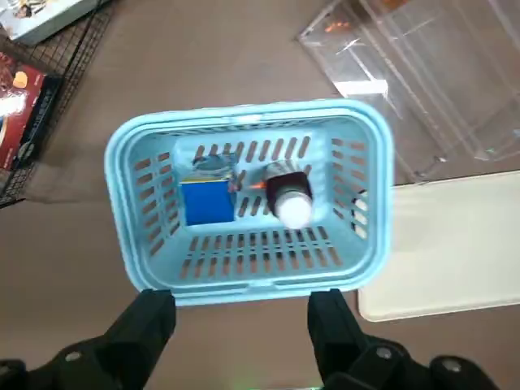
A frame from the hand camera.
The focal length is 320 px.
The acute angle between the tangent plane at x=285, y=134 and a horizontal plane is 2 degrees.
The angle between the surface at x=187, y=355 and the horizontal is 0 degrees.
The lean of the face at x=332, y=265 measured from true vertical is 4 degrees.
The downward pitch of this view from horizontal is 76 degrees.
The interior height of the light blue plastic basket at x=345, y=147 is 17.9 cm.
